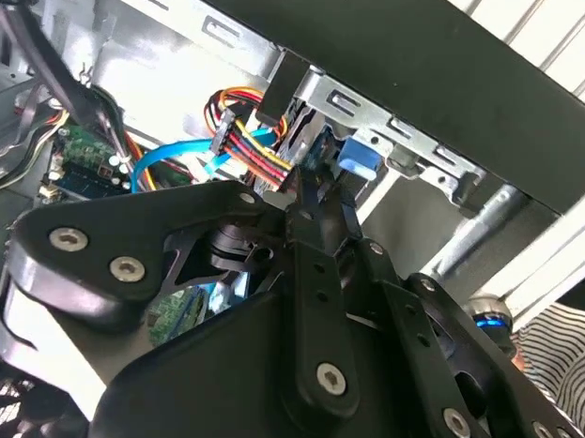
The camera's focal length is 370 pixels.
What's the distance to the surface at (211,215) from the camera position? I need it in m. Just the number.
0.099
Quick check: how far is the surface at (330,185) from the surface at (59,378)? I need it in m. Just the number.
0.116
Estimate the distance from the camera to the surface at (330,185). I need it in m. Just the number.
0.157
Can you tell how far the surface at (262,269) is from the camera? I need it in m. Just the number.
0.110
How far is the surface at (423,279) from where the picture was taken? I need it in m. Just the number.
0.120
